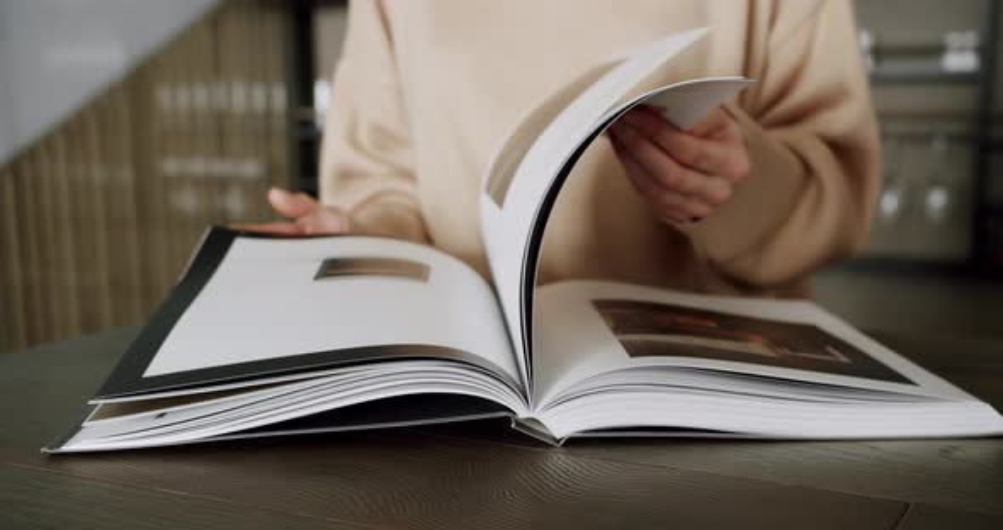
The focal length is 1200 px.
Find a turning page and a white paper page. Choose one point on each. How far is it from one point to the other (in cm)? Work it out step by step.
Turning page: at (560, 152), depth: about 63.4 cm
White paper page: at (612, 347), depth: about 67.9 cm
Offset in the image plane: about 11.1 cm
Depth offset = 67.9 - 63.4 = 4.5 cm
Distance = sqrt(offset in the image plane^2 + depth offset^2) = sqrt(11.1^2 + 4.5^2) = 12.0 cm
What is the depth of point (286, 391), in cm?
62.0
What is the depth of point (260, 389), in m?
0.626
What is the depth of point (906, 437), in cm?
64.6
